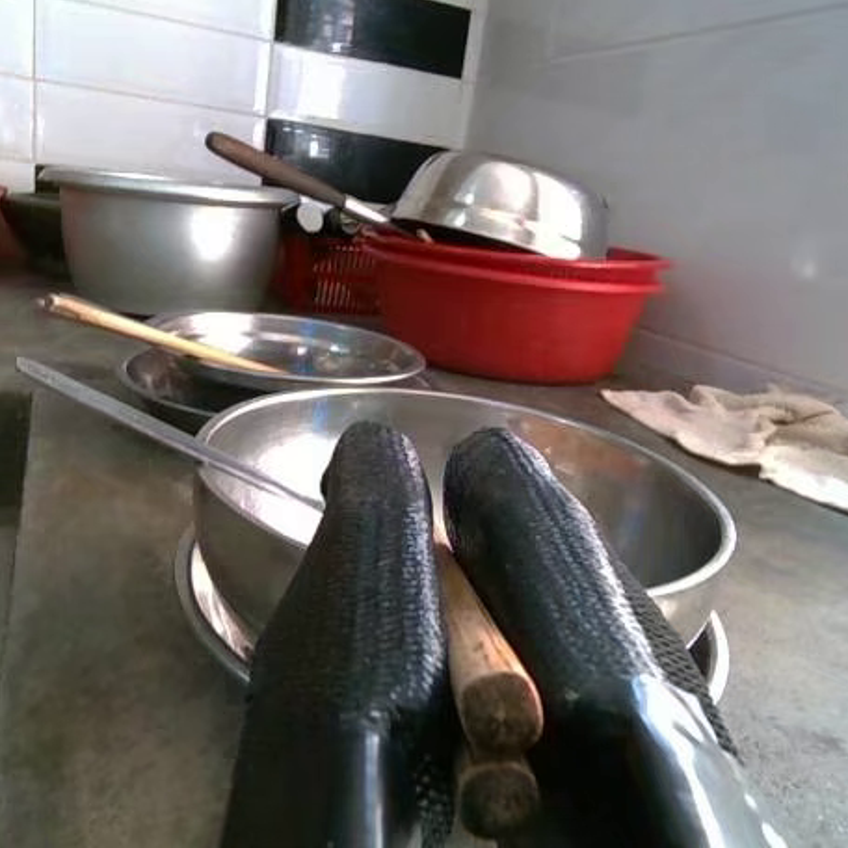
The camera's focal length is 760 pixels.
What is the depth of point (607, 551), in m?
0.07
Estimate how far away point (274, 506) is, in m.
0.21
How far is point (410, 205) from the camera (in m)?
0.67
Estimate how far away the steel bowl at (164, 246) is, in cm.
68.9
